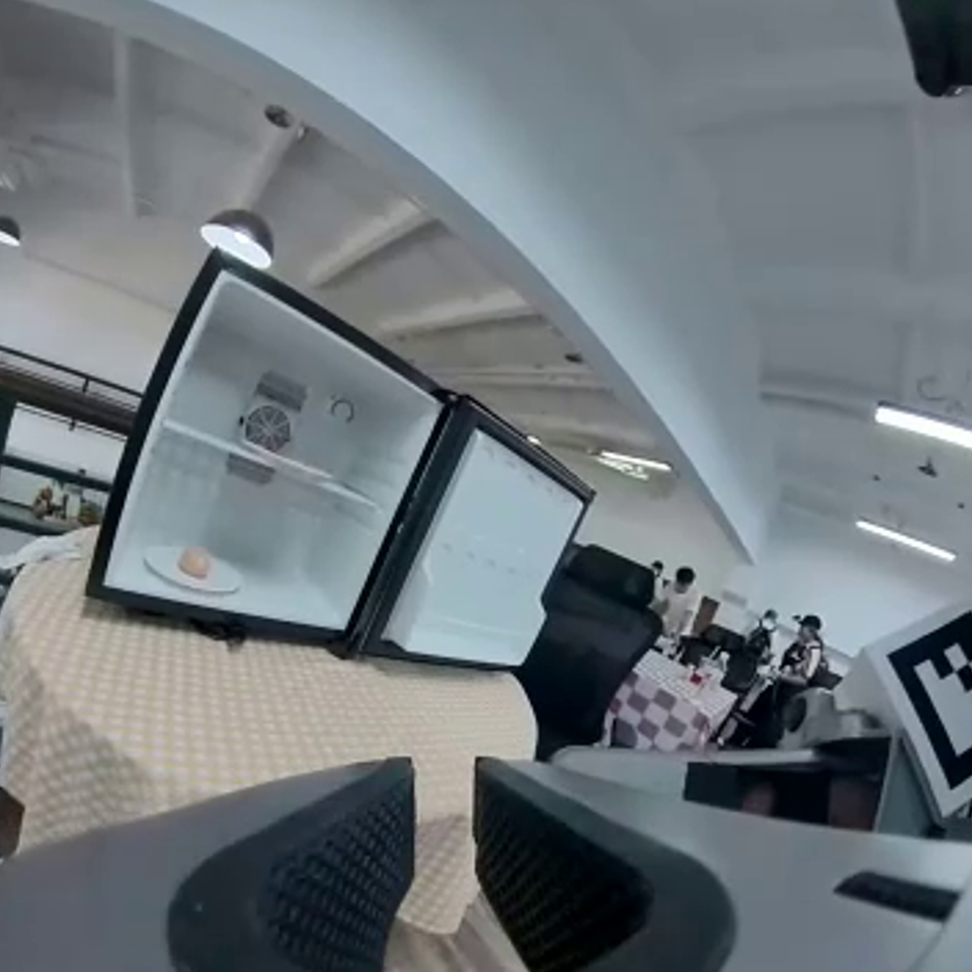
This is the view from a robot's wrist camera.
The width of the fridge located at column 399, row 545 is 18.3 inches.
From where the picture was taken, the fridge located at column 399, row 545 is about 26.4 inches away.
